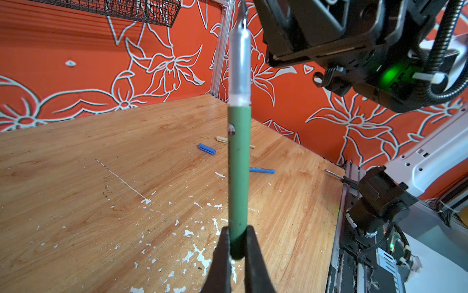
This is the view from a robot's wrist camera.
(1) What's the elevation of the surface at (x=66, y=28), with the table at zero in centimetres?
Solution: approximately 20.9 centimeters
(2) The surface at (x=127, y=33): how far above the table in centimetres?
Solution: approximately 21.5 centimeters
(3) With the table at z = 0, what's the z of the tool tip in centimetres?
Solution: approximately 22.2 centimeters
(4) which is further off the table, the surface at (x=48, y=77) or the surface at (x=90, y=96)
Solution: the surface at (x=48, y=77)
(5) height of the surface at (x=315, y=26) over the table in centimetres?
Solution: approximately 32.5 centimeters
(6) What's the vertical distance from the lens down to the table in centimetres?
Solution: approximately 31.4 centimeters
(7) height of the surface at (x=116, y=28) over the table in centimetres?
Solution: approximately 22.5 centimeters
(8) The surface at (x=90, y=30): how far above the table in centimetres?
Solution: approximately 21.2 centimeters
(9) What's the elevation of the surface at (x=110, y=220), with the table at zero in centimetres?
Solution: approximately 0.0 centimeters
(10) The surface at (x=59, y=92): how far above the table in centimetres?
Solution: approximately 6.1 centimeters
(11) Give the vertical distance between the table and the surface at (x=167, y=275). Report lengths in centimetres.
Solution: approximately 0.0 centimeters
